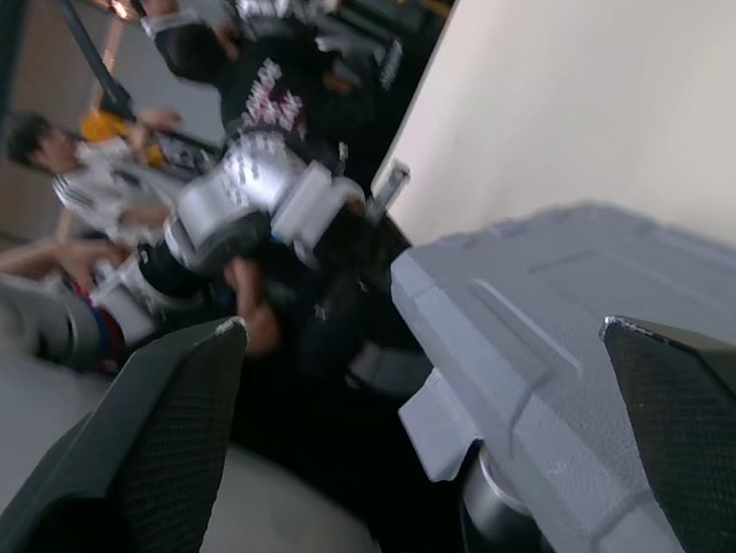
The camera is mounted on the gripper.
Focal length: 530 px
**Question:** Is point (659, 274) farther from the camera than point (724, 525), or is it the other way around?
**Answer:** In terms of distance to the camera, between point (659, 274) and point (724, 525) the larger belongs to point (659, 274).

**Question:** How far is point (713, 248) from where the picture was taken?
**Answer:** From where the picture was taken, point (713, 248) is about 8.0 inches away.

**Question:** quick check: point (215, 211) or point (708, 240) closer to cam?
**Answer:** Of point (708, 240) and point (215, 211), the one nearer the lens is point (708, 240).

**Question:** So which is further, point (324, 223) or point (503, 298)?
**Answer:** Between point (324, 223) and point (503, 298), the object deeper in the scene is point (324, 223).

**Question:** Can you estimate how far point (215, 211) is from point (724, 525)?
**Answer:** The direct distance between point (724, 525) and point (215, 211) works out to 14.0 inches.

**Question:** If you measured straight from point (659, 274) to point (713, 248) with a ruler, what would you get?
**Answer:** Point (713, 248) lies at a distance from point (659, 274) of about 1.3 inches.

